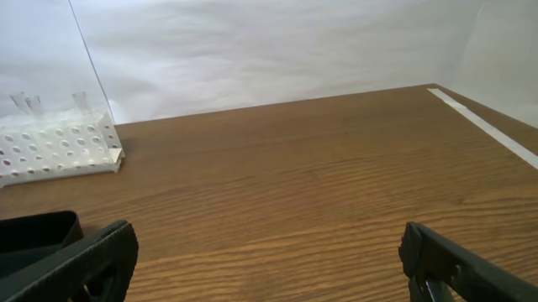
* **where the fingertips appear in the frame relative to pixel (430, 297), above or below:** above
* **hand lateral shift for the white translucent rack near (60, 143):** 13.1 inches to the left
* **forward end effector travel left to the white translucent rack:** 10.3 inches
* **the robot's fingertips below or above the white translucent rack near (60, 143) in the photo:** below
